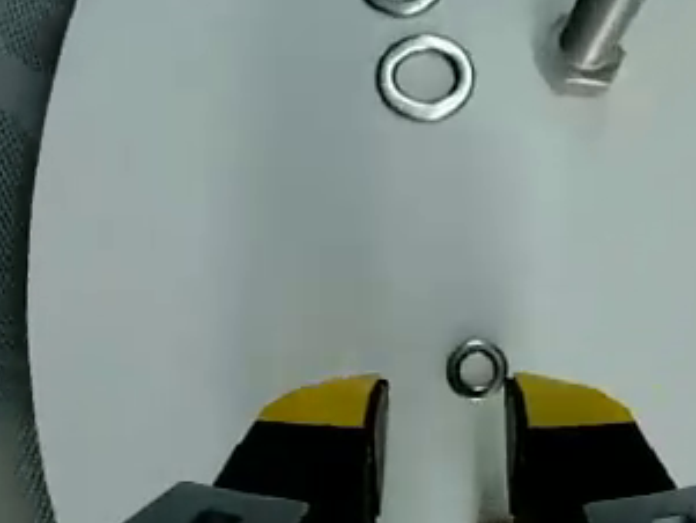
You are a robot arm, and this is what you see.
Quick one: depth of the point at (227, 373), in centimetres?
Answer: approx. 16.4 cm
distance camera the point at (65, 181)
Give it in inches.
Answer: approx. 7.4 in
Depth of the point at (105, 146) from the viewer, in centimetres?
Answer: approx. 18.6 cm
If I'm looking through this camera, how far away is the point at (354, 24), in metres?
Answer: approx. 0.175 m
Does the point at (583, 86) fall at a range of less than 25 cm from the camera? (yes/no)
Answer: yes
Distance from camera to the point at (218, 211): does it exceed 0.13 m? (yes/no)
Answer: yes
